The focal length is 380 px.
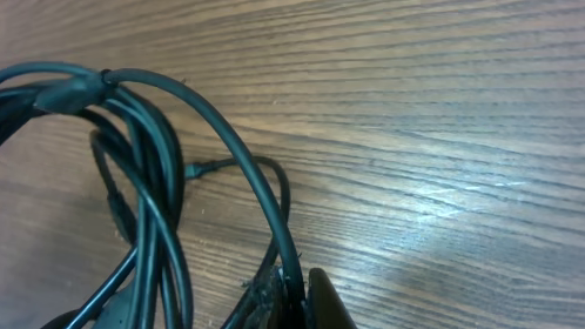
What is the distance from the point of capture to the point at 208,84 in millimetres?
283

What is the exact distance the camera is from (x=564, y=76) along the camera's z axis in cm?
20.2

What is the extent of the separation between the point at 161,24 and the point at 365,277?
0.832ft

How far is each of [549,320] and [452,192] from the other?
75 millimetres

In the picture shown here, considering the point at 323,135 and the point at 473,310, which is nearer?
the point at 473,310

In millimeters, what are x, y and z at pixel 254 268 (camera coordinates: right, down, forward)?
(-23, 64, 240)

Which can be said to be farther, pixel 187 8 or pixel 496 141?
pixel 187 8

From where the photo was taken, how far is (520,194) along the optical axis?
19.8 centimetres

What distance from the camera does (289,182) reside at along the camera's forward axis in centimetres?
24.4

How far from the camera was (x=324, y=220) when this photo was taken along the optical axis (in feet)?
0.759

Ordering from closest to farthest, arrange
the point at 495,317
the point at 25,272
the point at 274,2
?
1. the point at 495,317
2. the point at 274,2
3. the point at 25,272

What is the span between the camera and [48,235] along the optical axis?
303mm

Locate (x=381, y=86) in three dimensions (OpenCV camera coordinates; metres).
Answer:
(0.056, -0.049, 0.237)

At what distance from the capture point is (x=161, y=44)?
308mm

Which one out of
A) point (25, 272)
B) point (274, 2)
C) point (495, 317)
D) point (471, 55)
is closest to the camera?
point (495, 317)

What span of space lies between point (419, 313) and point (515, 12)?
0.598ft

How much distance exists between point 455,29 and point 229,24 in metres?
0.163

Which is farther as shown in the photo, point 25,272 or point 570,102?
point 25,272

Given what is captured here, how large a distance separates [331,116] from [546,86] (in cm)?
12.3

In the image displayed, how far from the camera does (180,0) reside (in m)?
0.312

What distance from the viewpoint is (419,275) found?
0.207 m

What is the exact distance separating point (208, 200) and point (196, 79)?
0.308ft

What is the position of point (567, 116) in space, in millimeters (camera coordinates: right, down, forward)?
(148, -25, 197)
